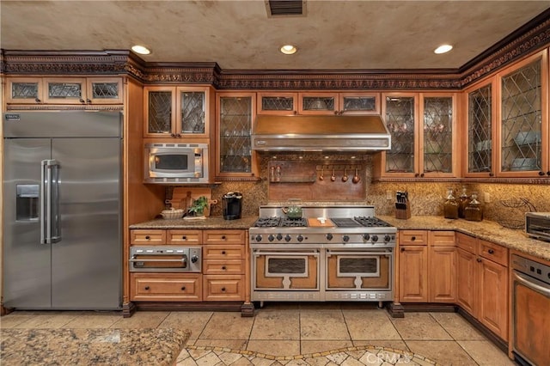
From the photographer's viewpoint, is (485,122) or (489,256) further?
(485,122)

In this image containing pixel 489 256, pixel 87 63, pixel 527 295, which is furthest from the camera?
pixel 87 63

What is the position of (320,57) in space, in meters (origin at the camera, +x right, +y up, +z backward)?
(0.50, 1.37, -2.73)

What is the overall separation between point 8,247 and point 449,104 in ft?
17.3

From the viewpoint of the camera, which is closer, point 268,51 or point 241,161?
point 268,51

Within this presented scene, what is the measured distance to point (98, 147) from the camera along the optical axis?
8.63 ft

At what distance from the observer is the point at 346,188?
3422 millimetres

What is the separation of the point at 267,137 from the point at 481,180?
2415 mm

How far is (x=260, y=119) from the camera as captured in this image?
306 cm

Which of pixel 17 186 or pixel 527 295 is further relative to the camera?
pixel 17 186

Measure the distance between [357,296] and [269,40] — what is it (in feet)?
9.05

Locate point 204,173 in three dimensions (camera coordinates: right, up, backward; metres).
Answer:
(-0.84, 0.11, -2.98)

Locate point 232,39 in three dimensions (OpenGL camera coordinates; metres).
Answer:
(-0.41, 1.38, -2.41)

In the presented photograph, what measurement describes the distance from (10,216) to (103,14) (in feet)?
7.48

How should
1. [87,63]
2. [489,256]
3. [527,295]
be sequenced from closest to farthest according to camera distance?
[527,295] → [489,256] → [87,63]

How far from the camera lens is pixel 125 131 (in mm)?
2674

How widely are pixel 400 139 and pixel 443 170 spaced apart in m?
0.65

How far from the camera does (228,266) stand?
2.75m

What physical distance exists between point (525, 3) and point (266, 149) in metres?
2.41

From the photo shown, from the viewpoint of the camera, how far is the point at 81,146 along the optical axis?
2.62 m

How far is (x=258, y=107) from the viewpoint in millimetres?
3170

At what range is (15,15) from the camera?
2.08 meters

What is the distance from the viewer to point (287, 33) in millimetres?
2305
